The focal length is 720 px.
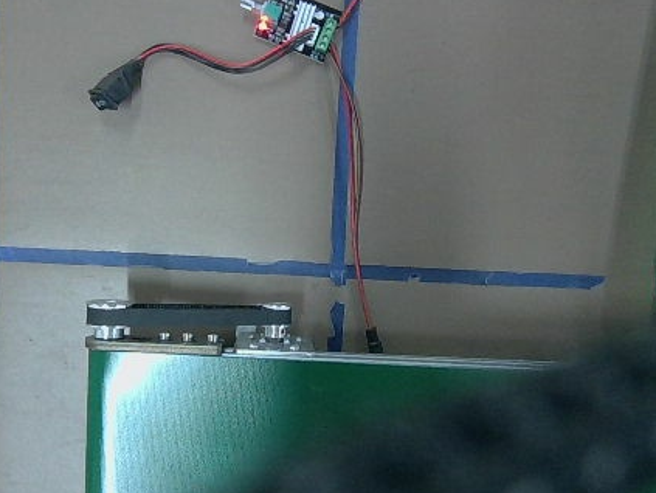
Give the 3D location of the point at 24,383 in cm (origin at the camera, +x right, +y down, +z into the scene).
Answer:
(-20.9, 9.4, 48.3)

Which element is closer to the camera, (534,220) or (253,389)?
(253,389)

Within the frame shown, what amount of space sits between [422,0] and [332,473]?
41.4 centimetres

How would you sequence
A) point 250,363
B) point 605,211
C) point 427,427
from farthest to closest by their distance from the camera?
point 605,211 → point 250,363 → point 427,427

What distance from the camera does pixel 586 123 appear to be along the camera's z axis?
50.1 cm

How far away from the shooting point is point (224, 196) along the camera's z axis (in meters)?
0.486

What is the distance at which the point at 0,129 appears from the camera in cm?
47.4

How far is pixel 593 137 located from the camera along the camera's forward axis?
50.2 cm

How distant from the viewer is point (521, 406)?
0.153m

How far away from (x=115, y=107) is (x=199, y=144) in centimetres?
5.9

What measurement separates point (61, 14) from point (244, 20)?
0.121 meters

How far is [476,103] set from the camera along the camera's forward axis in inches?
19.50

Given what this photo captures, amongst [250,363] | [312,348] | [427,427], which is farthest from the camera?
[312,348]

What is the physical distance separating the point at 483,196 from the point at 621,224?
0.322ft

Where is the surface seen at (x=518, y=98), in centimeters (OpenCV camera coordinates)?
(12.9, -10.0, 49.7)

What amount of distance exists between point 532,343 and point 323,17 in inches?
10.35

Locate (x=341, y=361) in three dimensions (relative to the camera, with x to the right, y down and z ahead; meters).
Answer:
(0.008, 0.069, 0.429)

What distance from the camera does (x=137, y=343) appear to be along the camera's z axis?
42.0 cm

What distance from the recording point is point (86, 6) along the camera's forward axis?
0.473 meters

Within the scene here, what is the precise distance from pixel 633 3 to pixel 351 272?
0.262m

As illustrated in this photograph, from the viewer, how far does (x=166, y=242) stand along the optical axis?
1.592ft

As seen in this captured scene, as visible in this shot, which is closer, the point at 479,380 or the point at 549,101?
the point at 479,380

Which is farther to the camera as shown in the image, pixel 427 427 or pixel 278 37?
pixel 278 37
